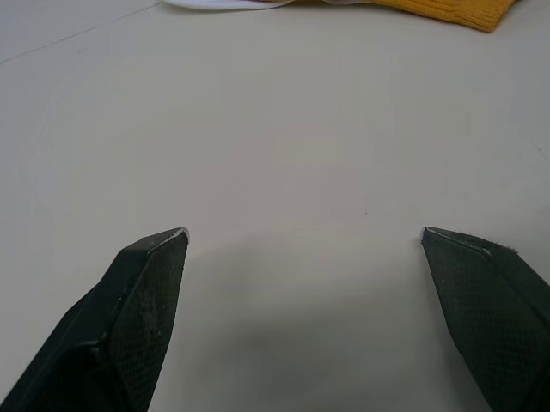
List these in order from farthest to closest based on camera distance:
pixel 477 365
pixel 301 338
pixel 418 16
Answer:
pixel 418 16 → pixel 301 338 → pixel 477 365

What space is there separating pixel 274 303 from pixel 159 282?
39 mm

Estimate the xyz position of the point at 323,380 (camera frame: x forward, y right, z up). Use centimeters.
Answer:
(8.8, 1.3, -4.6)

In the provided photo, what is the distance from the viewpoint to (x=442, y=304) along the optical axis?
8.7cm

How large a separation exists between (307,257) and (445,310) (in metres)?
0.04

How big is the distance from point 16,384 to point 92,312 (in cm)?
1.5

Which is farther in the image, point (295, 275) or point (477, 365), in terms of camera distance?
point (295, 275)

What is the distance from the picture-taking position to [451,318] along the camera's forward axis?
8.4 centimetres

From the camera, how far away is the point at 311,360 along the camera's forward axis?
0.09 metres

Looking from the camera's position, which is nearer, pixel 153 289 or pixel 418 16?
pixel 153 289

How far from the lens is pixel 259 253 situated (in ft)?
0.37

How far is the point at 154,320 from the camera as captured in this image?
0.07 meters

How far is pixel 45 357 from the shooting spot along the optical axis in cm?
5.5

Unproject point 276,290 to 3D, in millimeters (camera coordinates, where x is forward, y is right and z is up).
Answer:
(105, 0, -26)

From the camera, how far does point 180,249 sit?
0.306 feet

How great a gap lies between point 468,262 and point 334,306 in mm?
39

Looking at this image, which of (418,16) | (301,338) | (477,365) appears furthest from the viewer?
(418,16)

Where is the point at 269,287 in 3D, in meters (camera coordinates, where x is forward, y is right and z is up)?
(0.106, -0.002, -0.026)

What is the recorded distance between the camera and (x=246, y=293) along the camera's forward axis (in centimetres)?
10.5

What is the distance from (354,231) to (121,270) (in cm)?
7.3

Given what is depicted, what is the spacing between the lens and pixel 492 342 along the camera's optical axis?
0.07 meters

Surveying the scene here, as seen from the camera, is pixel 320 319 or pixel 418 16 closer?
pixel 320 319

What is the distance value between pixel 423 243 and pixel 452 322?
2.5cm
